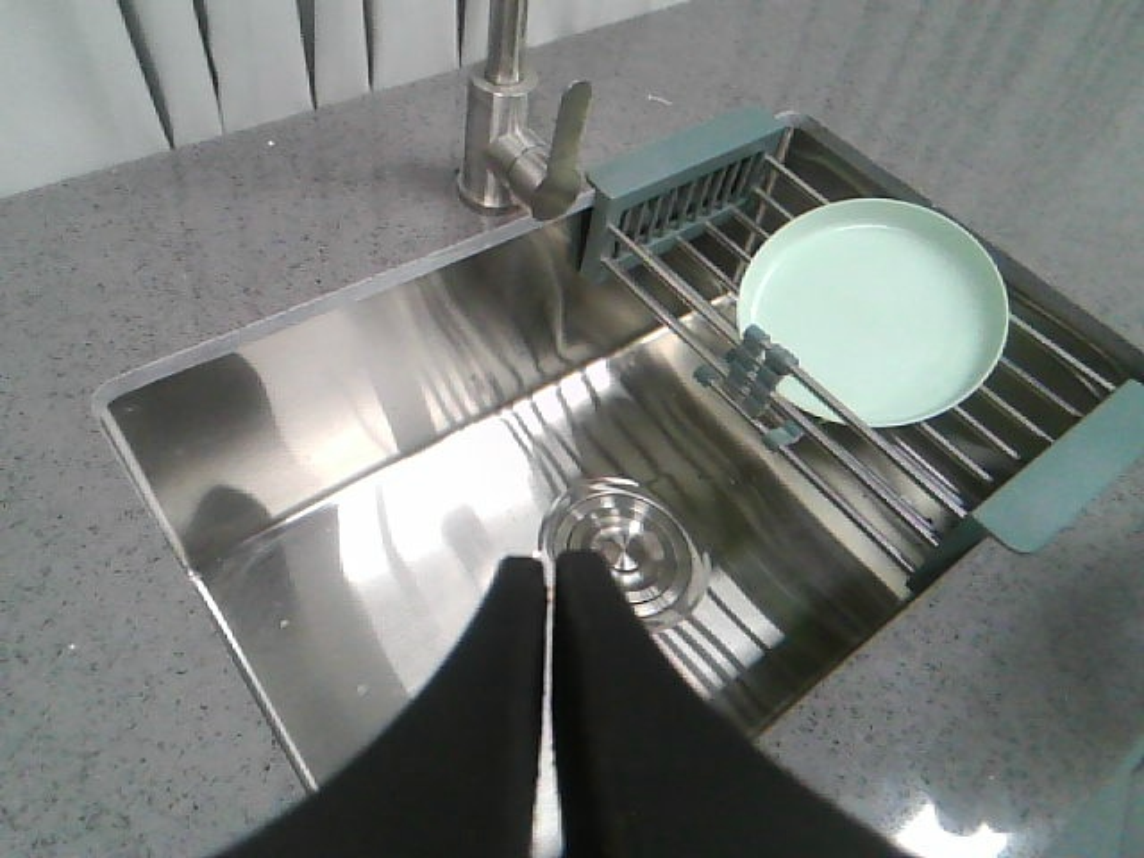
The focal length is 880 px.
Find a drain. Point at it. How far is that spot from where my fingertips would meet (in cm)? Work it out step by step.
Where the fingertips would meet: at (549, 609), depth ≈ 12.0 cm
Drain: at (621, 551), depth ≈ 70.0 cm
Ahead = object depth - fingertip depth = 70.0 - 12.0 = 58.0 cm
Right of the fingertips ≈ 5.8 cm
Down from the fingertips ≈ 9.9 cm
Straight-line distance = √(ahead² + right² + down²) = √(58.0² + 5.8² + 9.9²) = 59.1 cm
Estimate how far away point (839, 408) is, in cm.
55.9
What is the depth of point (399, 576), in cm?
65.9
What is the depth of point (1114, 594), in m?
0.477
